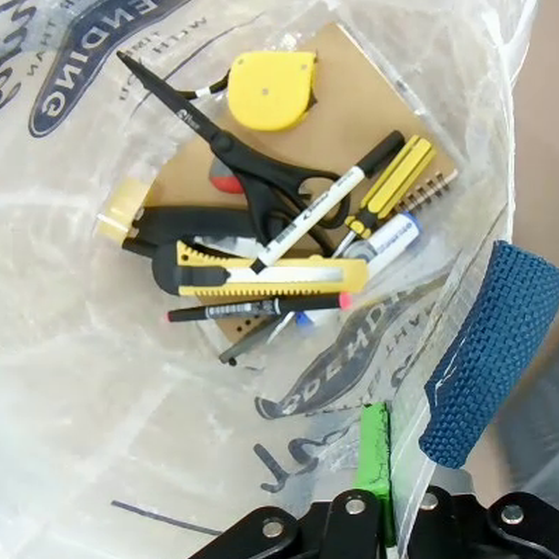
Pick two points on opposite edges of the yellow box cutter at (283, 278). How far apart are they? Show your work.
True size ≈ 13.6 cm
Edge pixels: (151, 266), (364, 286)
Size in pixels = √((364 − 151)² + (286 − 266)²) = 214 px
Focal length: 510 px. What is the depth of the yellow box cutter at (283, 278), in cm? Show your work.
Depth = focal length × true size / size in pixels = 510 × 13.6 / 214 = 32.4 cm
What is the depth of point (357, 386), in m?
0.209
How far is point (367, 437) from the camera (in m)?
0.120
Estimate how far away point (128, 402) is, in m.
0.212
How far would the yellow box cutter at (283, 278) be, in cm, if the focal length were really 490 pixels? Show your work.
Depth = focal length × true size / size in pixels = 490 × 13.6 / 214 = 31.1 cm
